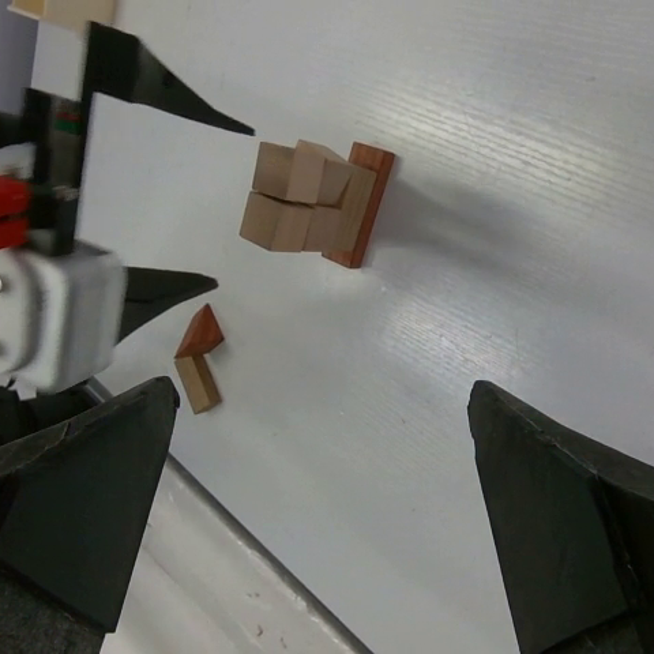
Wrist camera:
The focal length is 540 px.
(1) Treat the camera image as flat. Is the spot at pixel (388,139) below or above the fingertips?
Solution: above
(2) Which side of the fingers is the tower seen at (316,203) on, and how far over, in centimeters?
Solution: left 1.1cm
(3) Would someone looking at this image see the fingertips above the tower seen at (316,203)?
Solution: no
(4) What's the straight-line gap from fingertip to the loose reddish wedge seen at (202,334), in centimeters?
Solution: about 37.5cm
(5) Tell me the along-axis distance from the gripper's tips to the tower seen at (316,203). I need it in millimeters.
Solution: about 202mm
